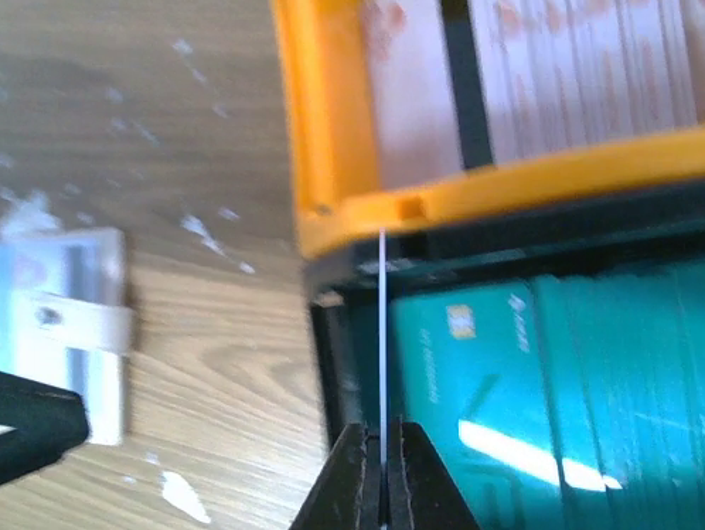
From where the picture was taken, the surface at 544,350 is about 18.2 centimetres away.
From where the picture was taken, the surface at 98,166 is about 28.5 centimetres away.
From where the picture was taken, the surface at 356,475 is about 7.3 centimetres away.
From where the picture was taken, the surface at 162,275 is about 26.8 centimetres away.
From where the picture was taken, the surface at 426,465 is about 7.5 centimetres away.
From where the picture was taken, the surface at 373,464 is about 7.8 centimetres away.
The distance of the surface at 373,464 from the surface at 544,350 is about 12.0 centimetres.
